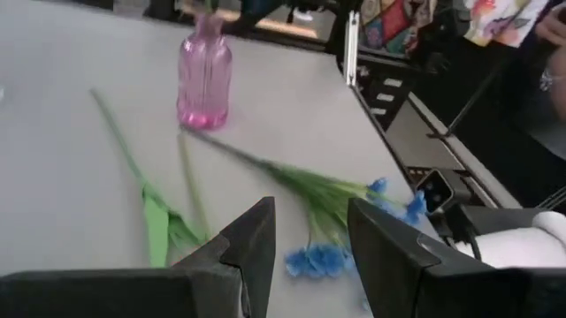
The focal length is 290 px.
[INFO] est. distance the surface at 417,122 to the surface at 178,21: 7.6 feet
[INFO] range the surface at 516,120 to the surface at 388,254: 7.7 feet
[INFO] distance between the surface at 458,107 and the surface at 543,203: 3.0 feet
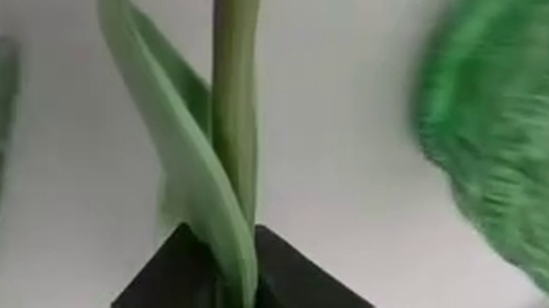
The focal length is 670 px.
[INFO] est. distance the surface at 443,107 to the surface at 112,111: 0.2 feet
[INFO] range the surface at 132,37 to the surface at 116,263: 0.2 feet
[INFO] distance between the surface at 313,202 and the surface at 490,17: 0.2 feet
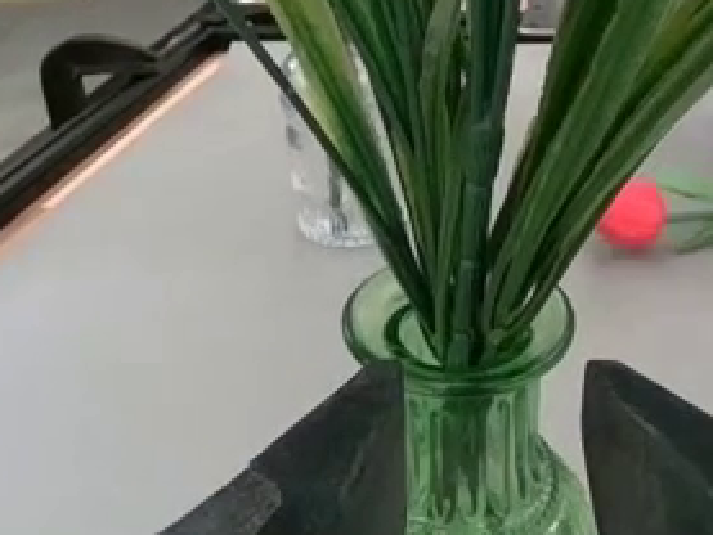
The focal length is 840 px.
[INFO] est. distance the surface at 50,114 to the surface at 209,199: 0.8 feet
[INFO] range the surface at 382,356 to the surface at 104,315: 1.0 feet
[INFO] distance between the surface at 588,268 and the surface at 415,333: 0.9 feet
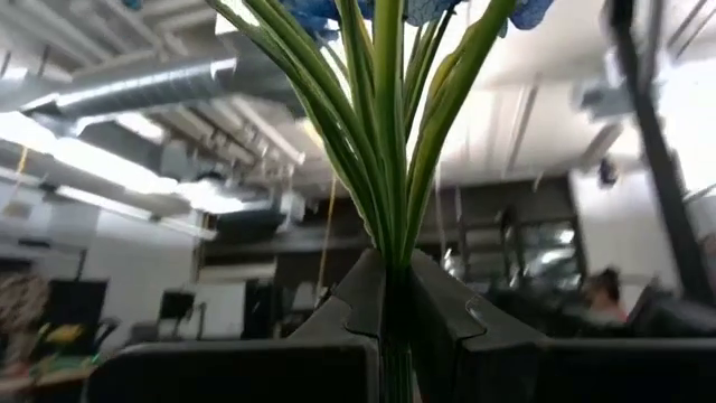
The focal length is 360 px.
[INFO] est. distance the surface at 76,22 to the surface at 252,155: 6.5 feet
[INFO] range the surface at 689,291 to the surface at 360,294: 2.4 feet
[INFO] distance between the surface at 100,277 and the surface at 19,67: 7.0 feet
